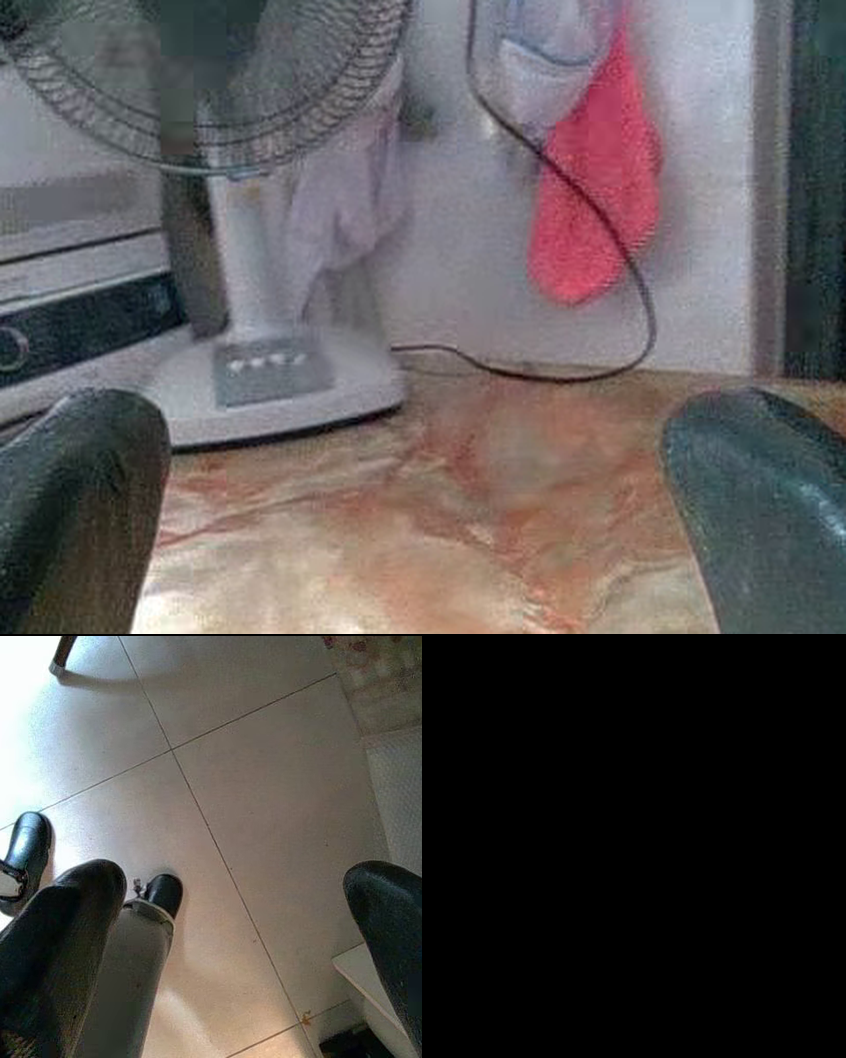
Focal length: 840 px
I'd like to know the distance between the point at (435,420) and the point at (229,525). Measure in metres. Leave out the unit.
0.212
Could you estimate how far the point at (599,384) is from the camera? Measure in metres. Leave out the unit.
0.722
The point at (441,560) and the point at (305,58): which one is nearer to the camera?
point at (441,560)
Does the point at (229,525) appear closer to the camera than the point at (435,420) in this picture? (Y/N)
Y.
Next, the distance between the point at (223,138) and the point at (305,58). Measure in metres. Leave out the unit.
0.093
